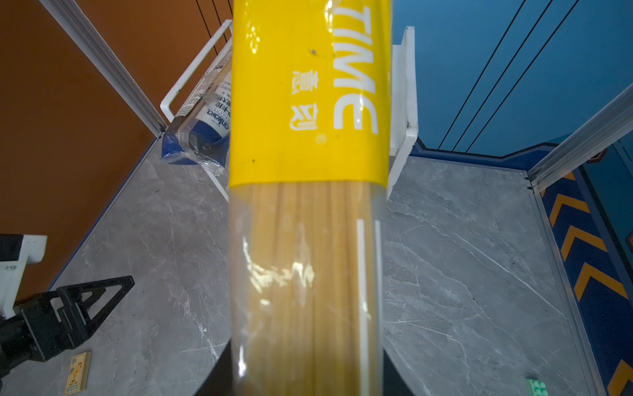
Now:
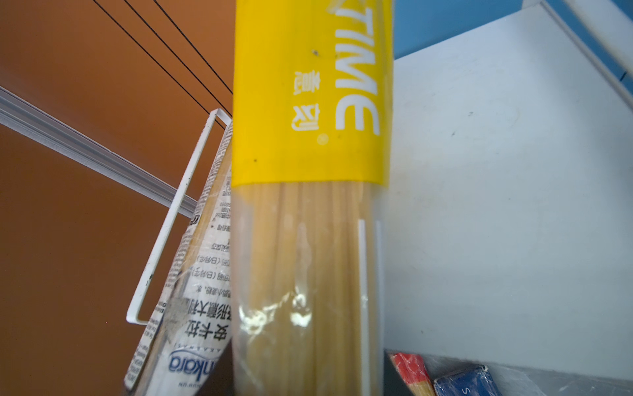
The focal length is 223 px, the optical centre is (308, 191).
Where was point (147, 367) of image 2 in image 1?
[194, 112]
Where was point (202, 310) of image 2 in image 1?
[224, 102]
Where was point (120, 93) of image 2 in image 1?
out of view
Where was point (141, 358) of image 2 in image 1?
[188, 110]
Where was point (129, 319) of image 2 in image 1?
[162, 107]
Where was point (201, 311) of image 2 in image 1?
[223, 102]
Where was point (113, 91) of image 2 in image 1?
out of view
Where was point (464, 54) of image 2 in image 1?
hidden
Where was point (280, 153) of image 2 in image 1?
moved
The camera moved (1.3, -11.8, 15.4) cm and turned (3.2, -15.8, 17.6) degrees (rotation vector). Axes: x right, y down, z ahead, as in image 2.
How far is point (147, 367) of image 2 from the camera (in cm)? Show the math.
Match in image 1: (194, 112)
Lens distortion: small, but non-square pixels can throw off triangulation
Estimated depth ≈ 11.2 cm
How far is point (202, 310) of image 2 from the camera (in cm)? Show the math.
Match in image 1: (224, 102)
Lens distortion: small, but non-square pixels can throw off triangulation
Estimated depth ≈ 12.1 cm
